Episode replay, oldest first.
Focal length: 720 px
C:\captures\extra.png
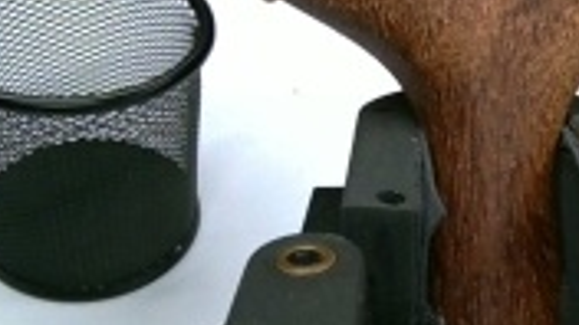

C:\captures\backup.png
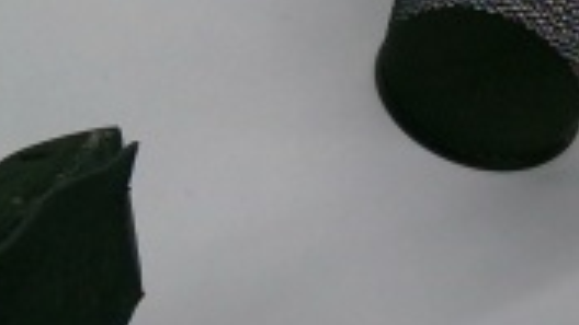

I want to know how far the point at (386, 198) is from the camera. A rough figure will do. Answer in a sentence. The point at (386, 198) sits 0.24 m from the camera.
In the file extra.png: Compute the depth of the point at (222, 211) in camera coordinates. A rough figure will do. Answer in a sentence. The depth at the point at (222, 211) is 0.32 m.
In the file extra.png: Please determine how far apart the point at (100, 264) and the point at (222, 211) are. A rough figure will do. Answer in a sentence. The actual distance between the point at (100, 264) and the point at (222, 211) is close to 0.06 m.
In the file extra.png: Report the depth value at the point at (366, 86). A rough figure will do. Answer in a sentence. The range from the camera to the point at (366, 86) is 0.40 m.
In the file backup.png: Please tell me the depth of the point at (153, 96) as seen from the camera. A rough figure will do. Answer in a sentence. The point at (153, 96) appears at a camera distance of 0.26 m.
